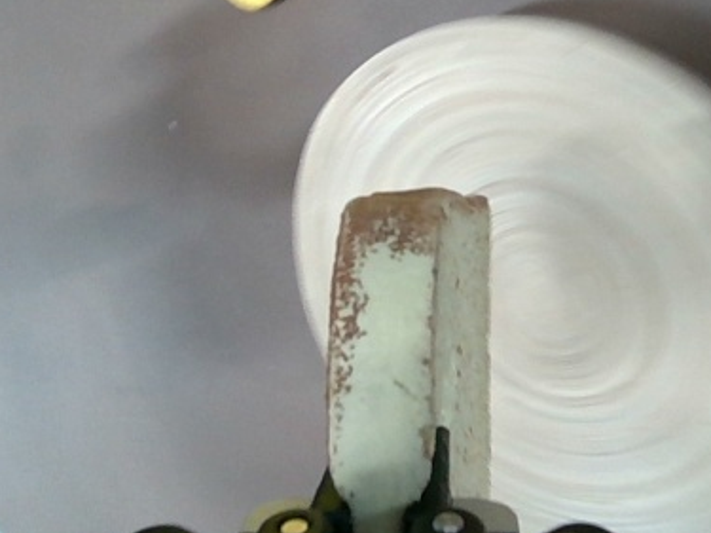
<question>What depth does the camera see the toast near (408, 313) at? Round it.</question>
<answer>Maybe 5 inches.</answer>
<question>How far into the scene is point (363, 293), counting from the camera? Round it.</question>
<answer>The camera is 5 inches from point (363, 293).</answer>
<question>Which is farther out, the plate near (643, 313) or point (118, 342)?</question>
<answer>Point (118, 342) is farther.</answer>
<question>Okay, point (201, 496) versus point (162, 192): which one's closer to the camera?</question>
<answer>Point (162, 192) is in front.</answer>
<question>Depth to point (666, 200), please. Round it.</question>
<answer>Point (666, 200) sits about 12 inches away.</answer>
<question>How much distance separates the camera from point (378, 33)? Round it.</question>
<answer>Roughly 16 inches from the viewpoint.</answer>
